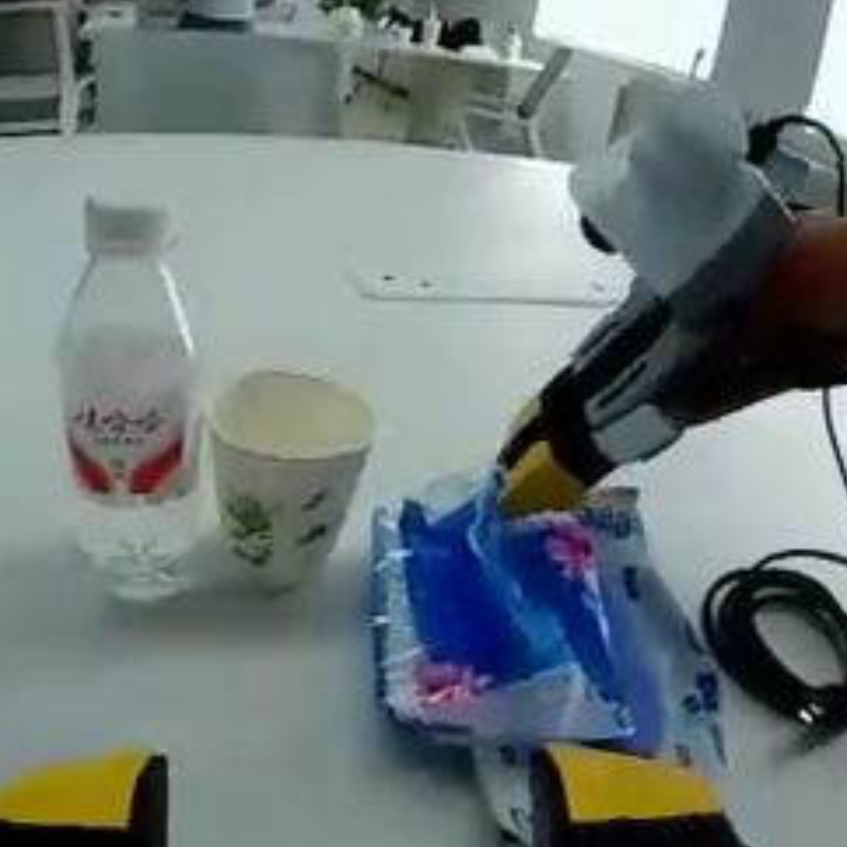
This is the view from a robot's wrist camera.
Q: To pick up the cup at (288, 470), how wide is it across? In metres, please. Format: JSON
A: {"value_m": 0.06}
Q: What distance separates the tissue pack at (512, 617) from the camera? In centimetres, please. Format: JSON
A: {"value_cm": 29}
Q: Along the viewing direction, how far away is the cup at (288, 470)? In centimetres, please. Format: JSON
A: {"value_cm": 29}
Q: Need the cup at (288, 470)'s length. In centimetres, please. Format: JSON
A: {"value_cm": 10}
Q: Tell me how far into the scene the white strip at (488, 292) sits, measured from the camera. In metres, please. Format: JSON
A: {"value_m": 0.67}
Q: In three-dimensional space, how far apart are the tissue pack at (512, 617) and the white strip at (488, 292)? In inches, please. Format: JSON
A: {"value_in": 17}
